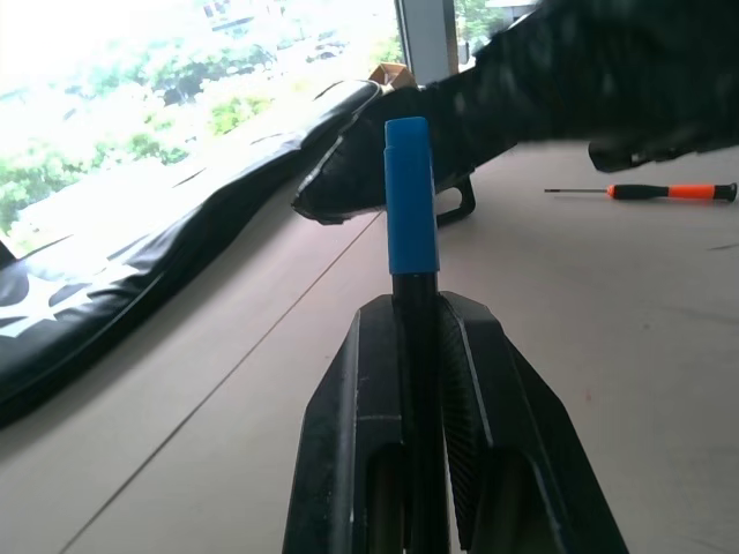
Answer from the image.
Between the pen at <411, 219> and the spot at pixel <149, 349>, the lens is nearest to the pen at <411, 219>.
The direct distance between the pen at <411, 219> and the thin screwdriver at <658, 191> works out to 34cm.
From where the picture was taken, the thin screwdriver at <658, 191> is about 36cm away.
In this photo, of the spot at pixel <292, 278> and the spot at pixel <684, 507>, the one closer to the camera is the spot at pixel <684, 507>.
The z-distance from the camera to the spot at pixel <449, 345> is 8cm.
